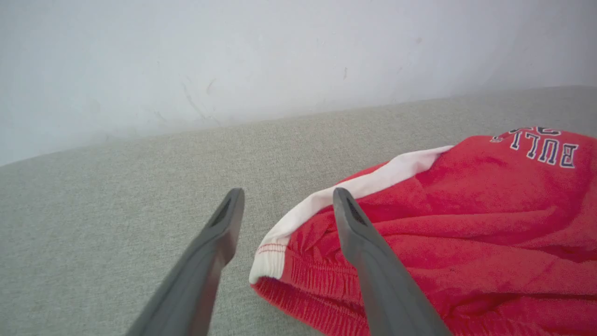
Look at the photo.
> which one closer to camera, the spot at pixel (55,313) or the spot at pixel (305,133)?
The spot at pixel (55,313), it seems.
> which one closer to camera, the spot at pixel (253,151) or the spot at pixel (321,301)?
The spot at pixel (321,301), it seems.
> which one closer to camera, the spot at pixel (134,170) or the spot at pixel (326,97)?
The spot at pixel (134,170), it seems.
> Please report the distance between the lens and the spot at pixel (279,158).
That's 9.2 inches.
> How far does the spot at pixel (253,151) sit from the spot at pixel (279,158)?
About 1.2 inches, straight-line.
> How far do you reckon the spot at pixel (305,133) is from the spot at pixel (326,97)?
Around 7.1 inches, point to point.
